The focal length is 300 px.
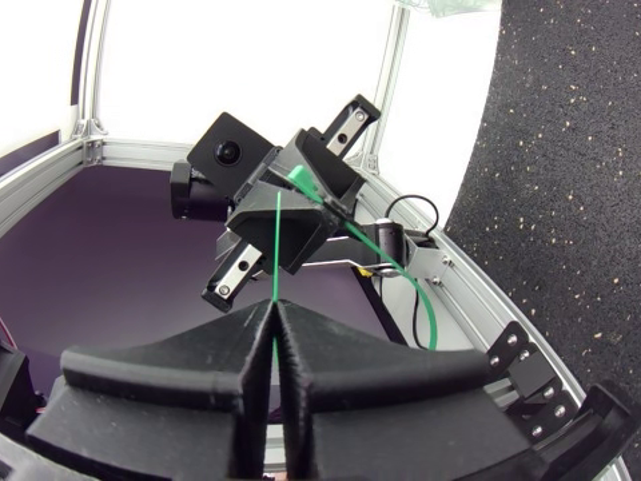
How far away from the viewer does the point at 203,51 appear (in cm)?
57.9

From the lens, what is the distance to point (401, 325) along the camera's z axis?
0.62 metres

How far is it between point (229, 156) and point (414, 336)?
511 millimetres

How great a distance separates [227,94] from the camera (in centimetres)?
65.0

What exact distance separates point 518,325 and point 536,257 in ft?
0.29

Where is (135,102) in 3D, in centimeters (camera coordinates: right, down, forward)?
(-44.6, -34.2, 58.9)

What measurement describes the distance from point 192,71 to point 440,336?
777mm

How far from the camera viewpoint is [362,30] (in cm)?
64.2

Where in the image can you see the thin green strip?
(277, 254)

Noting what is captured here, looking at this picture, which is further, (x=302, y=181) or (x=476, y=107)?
(x=476, y=107)

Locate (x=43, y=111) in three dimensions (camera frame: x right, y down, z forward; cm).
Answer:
(-56.2, -26.5, 38.6)

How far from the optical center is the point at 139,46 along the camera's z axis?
52.1 centimetres

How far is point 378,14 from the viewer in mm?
625

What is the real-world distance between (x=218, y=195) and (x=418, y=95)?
55.2 cm

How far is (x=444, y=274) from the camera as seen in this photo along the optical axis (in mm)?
463

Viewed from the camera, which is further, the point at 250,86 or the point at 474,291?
the point at 250,86

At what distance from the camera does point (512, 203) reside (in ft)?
1.20

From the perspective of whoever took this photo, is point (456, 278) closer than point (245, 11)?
Yes
